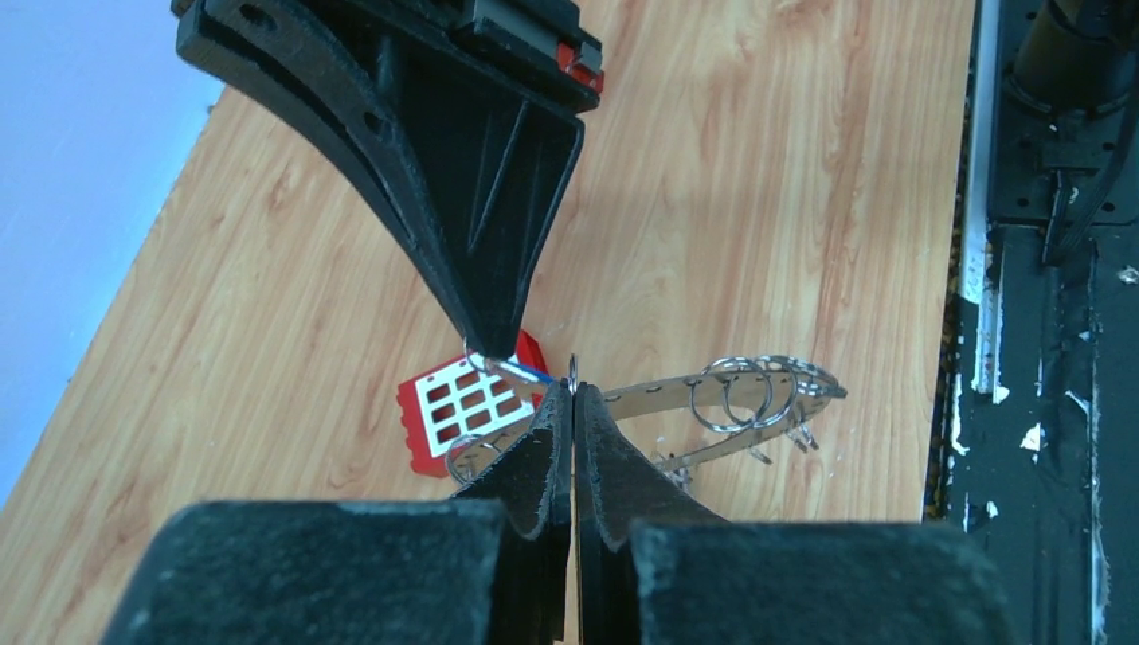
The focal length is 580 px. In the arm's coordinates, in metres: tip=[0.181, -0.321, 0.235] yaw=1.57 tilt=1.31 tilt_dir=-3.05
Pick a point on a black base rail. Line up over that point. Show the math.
Black base rail: at (1049, 270)
Going straight down, the gripper lands at: (698, 499)
Error right in the picture: about 0.209 m
Error up in the picture: about 0.120 m
Picture right, in the arm's axes = (cos(yaw), sin(yaw)) = (cos(1.57), sin(1.57)) = (0.001, 1.000)
Picture up, in the arm's axes = (-sin(yaw), cos(yaw)) = (-1.000, 0.001)
Move = error right * picture right + error up * picture up = 0.209 * (0.001, 1.000) + 0.120 * (-1.000, 0.001) = (-0.120, 0.209) m
Goal = tip + move = (0.181, -0.321) + (-0.120, 0.209) = (0.061, -0.112) m
Length of the move = sqrt((-0.120)^2 + 0.209^2) = 0.241 m
Lined up already (within 0.02 m)? 0.241 >= 0.02, so no
